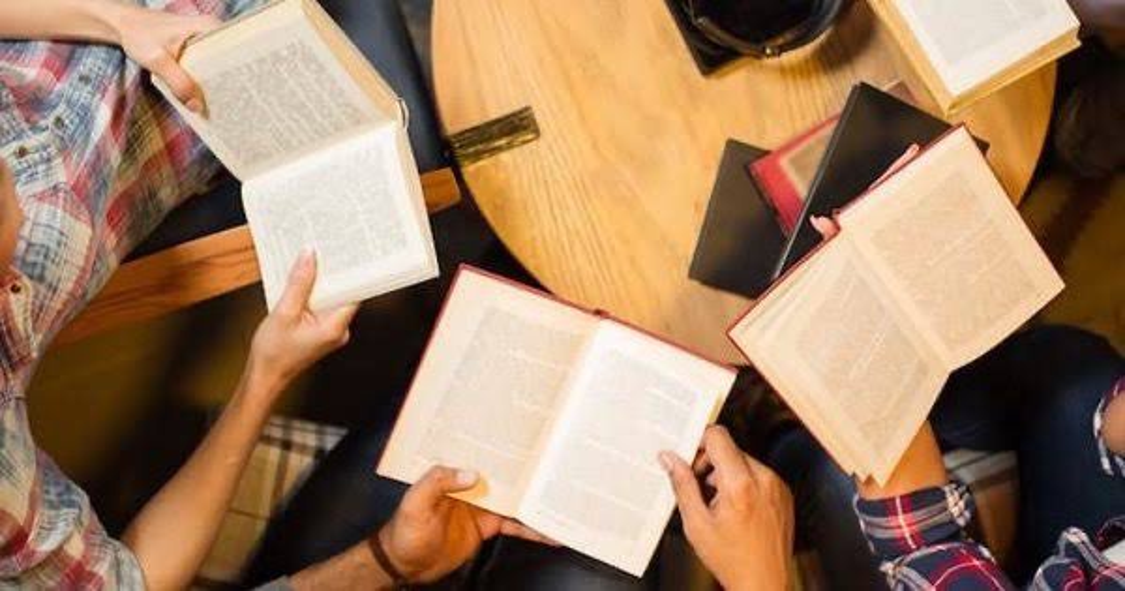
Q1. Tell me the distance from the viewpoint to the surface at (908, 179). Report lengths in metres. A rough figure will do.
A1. ~1.33m

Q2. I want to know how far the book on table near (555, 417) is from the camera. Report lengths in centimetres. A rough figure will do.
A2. ~137cm

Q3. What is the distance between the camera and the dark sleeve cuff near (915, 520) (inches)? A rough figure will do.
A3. ~54in

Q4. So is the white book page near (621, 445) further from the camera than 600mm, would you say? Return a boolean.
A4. true

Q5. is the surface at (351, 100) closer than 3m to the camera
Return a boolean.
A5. true

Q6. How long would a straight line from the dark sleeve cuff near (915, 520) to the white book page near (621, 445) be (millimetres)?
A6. ~266mm

